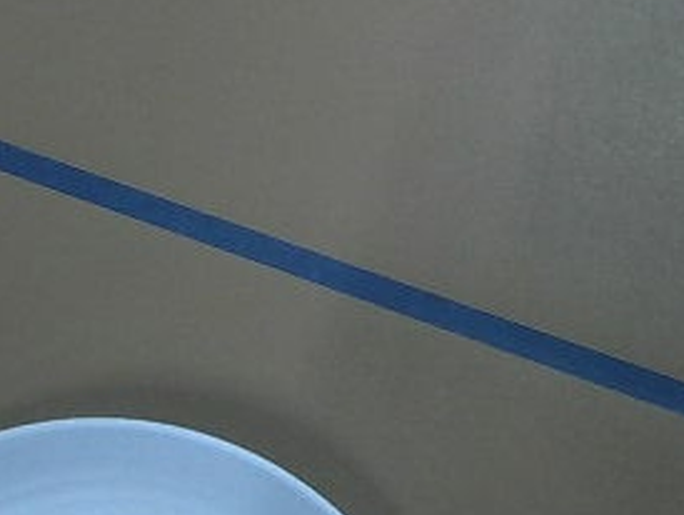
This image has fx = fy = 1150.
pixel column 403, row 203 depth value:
39 centimetres
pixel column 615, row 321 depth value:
37 centimetres
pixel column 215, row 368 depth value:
38 centimetres
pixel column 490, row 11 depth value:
40 centimetres
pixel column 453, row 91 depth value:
39 centimetres
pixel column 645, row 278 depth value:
37 centimetres
